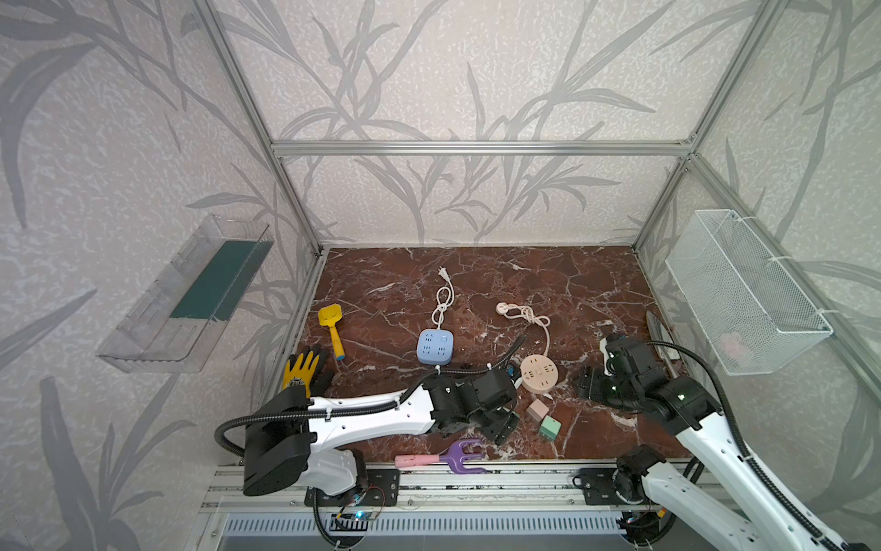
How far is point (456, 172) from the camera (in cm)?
105.5
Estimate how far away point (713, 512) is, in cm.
53.2
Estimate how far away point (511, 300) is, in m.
1.090
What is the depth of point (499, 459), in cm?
79.2
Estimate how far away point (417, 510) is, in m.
0.729
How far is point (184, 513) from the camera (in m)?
0.692
